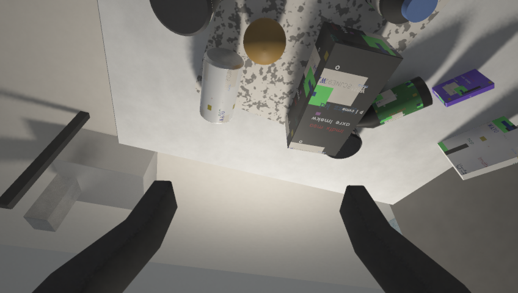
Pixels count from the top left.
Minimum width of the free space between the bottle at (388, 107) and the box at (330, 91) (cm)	0.4 cm
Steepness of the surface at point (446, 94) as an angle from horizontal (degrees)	90°
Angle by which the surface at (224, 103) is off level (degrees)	24°
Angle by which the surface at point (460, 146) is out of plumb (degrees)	0°
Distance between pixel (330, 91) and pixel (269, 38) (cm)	12.2 cm
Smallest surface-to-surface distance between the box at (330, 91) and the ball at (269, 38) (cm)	5.4 cm
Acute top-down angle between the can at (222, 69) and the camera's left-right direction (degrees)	76°
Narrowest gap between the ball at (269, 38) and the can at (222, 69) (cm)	1.4 cm
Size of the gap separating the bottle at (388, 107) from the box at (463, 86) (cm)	2.1 cm
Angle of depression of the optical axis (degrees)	44°
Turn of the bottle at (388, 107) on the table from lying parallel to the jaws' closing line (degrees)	36°
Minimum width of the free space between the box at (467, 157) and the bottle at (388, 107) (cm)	18.0 cm
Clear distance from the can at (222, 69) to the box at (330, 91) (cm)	11.3 cm
